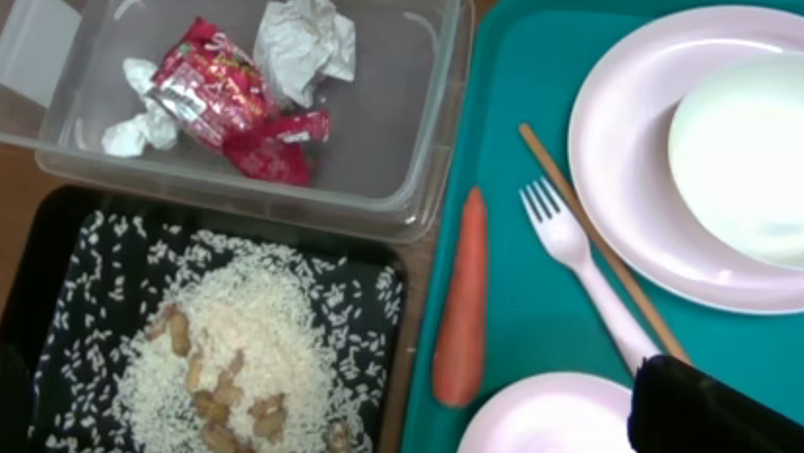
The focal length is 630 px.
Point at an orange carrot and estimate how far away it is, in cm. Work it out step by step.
Position in the image: (459, 343)
Endpoints: (456, 405), (467, 200)
Span in pixels = √((467 − 456)² + (405 − 200)²) = 205 px
Physical span ≈ 12.2 cm
Depth = focal length × physical span / span in pixels = 630 × 12.2 / 205 = 37.5 cm
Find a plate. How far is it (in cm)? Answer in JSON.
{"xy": [696, 39], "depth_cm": 39.6}
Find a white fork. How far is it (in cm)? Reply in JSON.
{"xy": [562, 236], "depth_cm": 38.4}
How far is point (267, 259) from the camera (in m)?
0.432
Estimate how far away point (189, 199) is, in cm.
45.1
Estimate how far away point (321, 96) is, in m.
0.457
